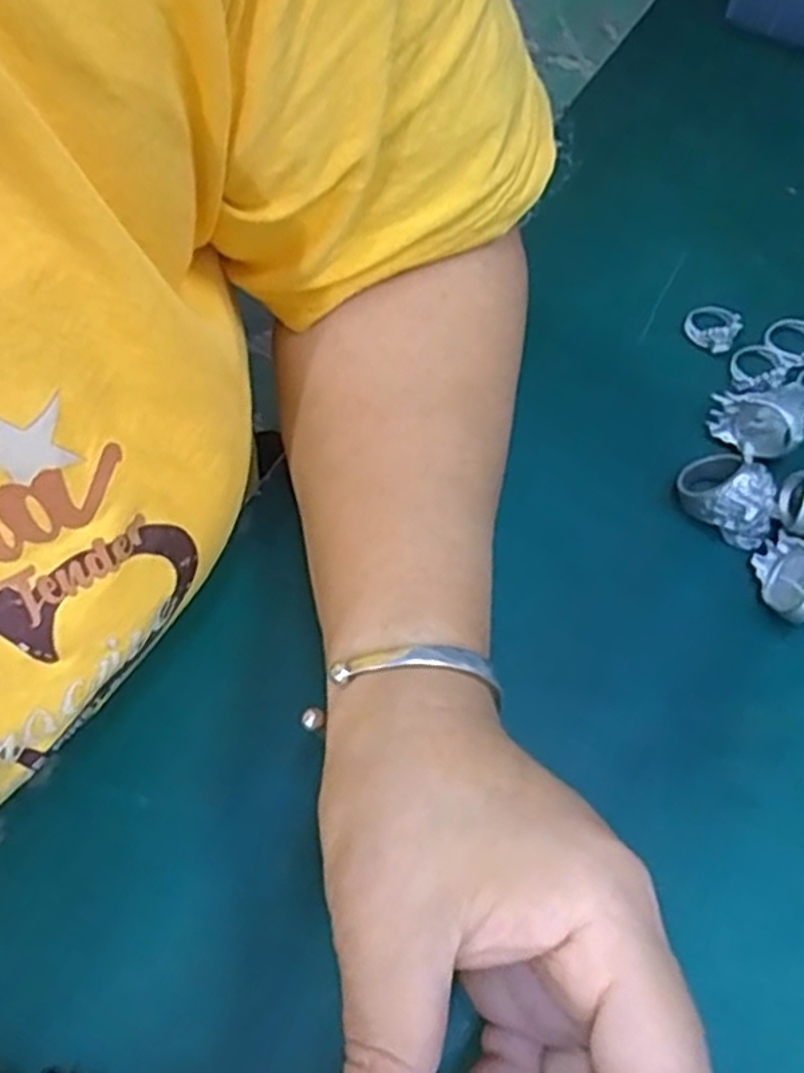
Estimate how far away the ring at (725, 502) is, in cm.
30.0
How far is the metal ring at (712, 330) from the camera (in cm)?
34.8
